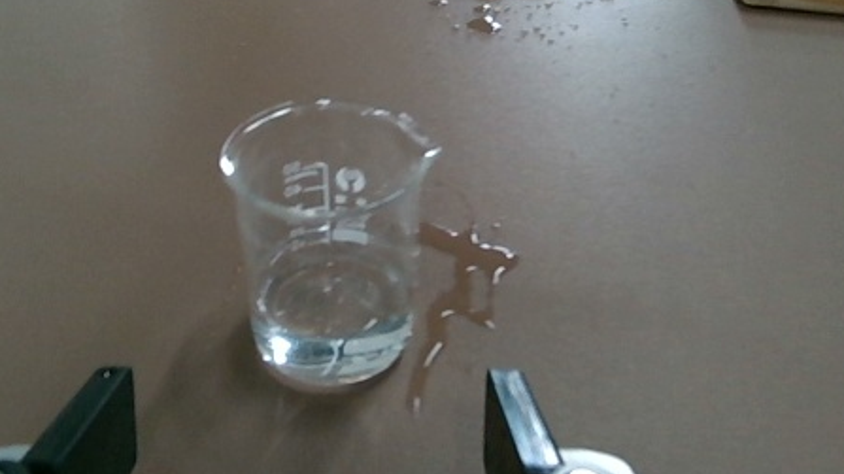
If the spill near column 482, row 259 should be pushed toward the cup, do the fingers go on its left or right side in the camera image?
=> Right.
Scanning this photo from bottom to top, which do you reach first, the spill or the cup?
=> The spill.
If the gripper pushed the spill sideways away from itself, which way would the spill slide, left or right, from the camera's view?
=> Right.
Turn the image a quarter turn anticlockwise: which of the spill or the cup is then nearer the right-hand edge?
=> The spill.
